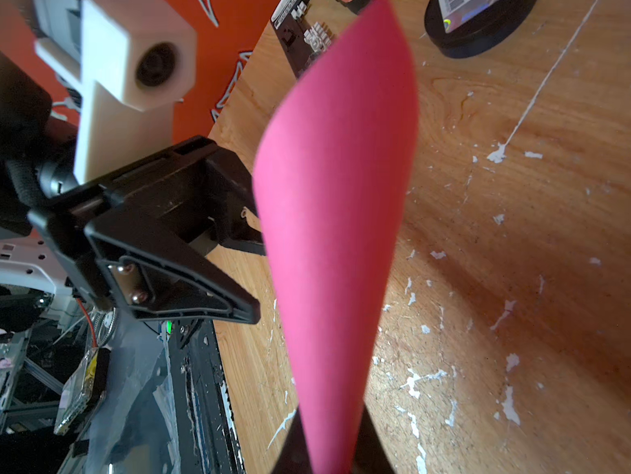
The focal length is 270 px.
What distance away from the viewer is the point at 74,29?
0.112 m

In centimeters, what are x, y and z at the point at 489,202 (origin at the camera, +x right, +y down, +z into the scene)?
(11.9, -2.2, 18.1)

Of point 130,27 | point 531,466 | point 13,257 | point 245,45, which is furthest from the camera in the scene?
point 245,45

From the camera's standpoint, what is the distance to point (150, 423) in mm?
451

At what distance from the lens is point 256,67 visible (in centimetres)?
53.9

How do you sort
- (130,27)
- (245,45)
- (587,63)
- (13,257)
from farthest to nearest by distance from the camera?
(245,45) → (13,257) → (587,63) → (130,27)

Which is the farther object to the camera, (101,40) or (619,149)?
(619,149)

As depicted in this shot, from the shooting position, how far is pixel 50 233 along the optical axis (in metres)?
0.131

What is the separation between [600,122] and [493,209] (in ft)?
0.230

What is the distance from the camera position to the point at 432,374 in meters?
0.180

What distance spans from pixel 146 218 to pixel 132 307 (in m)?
0.048

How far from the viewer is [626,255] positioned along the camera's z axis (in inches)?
5.11

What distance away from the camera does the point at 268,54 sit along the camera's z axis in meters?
0.515

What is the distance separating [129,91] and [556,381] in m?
0.235

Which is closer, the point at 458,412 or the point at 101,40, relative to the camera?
the point at 101,40

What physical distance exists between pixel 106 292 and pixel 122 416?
0.536 meters

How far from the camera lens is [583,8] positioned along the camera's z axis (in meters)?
0.168

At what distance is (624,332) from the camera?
4.90 inches

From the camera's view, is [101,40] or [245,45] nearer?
[101,40]

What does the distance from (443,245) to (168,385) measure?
0.453m

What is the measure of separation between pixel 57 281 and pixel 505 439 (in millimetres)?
469

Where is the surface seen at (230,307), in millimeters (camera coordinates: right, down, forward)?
(-39, 30, 132)

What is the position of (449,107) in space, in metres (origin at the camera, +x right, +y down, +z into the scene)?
(0.112, -0.100, 0.220)
